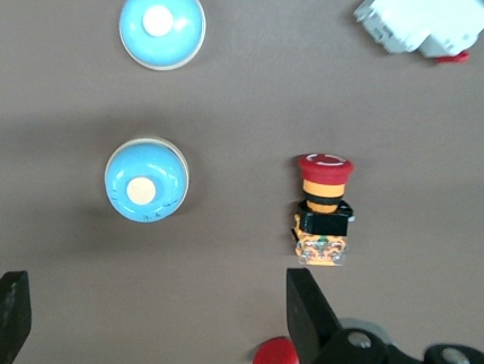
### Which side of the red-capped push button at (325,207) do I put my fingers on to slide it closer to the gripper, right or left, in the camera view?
Right.

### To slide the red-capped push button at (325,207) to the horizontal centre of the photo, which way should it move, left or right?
Left.

